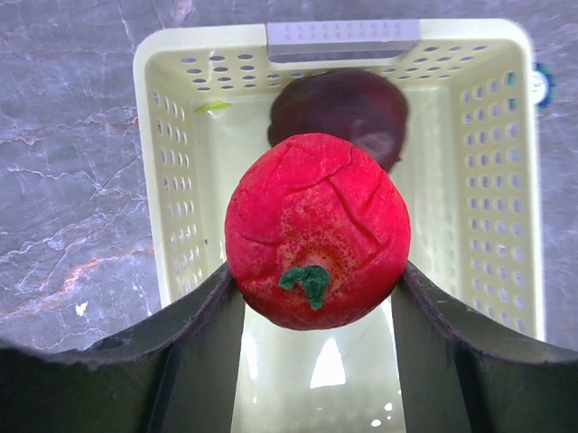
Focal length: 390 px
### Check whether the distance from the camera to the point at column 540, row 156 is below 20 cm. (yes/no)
no

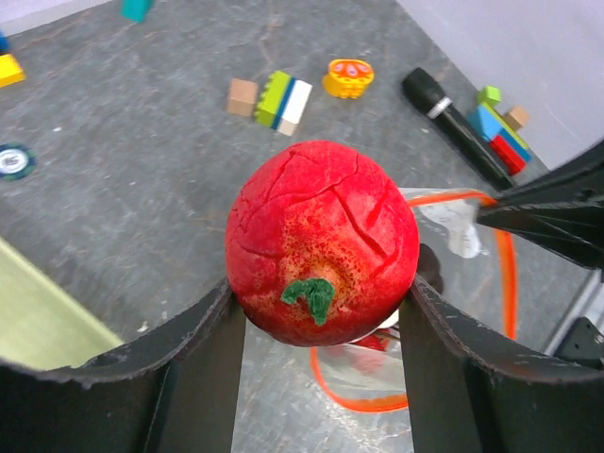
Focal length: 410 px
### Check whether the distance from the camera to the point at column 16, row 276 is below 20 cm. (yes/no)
no

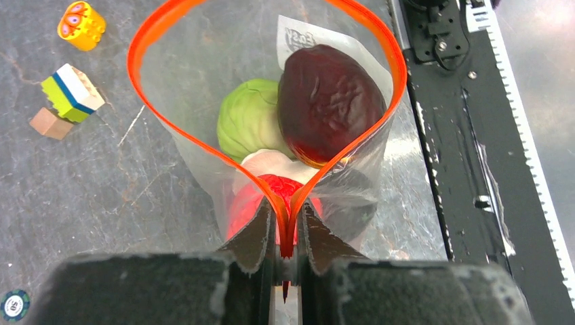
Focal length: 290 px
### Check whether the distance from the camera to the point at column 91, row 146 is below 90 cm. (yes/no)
yes

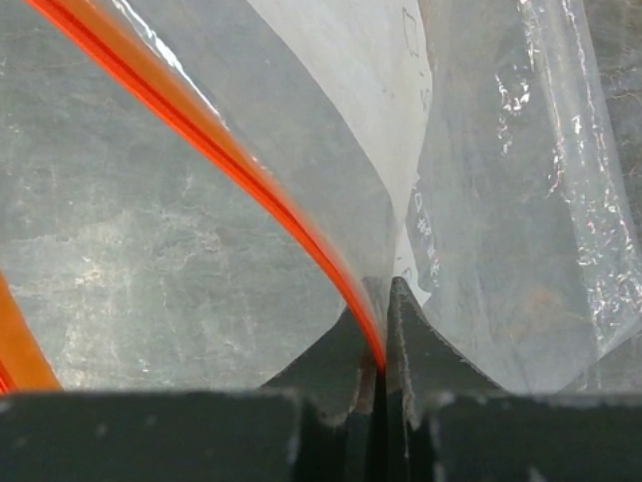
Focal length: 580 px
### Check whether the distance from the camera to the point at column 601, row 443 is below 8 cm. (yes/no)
yes

